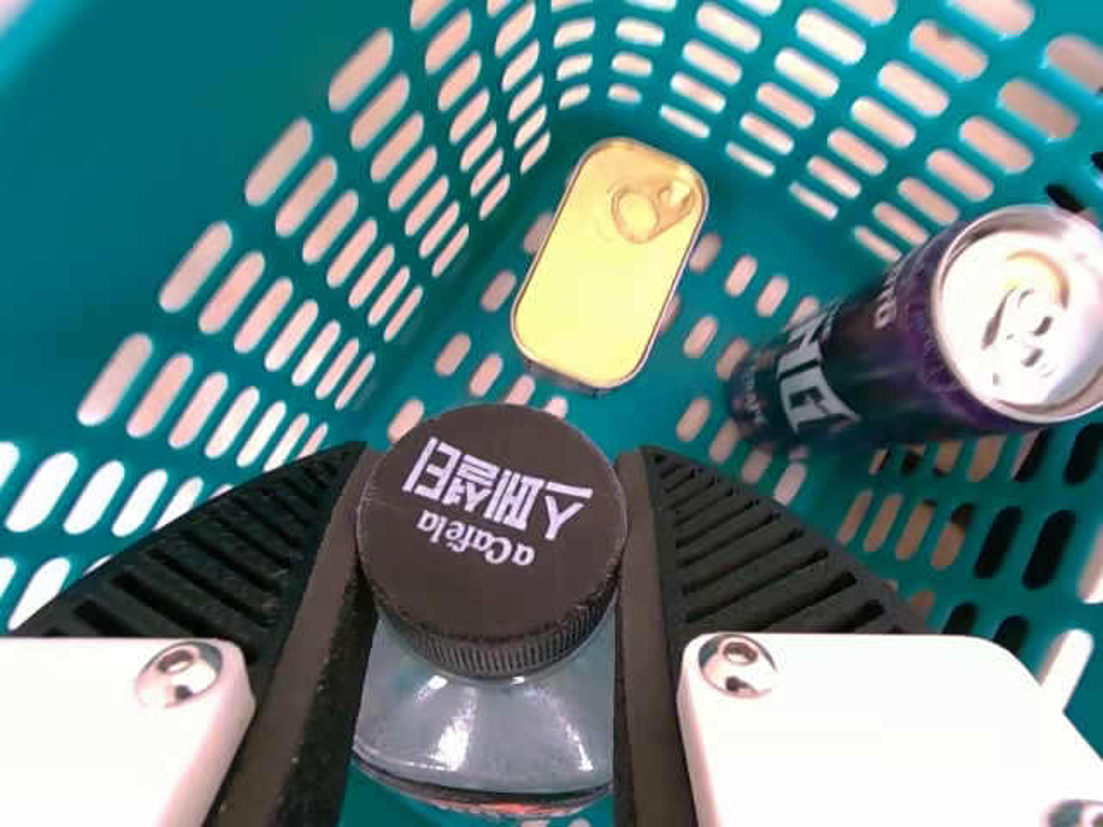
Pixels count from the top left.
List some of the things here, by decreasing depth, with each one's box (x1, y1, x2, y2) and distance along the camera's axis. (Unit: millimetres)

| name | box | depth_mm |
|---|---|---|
| gold sardine tin | [512, 138, 707, 391] | 267 |
| teal plastic basket | [0, 0, 1103, 748] | 173 |
| purple soda can | [727, 205, 1103, 448] | 168 |

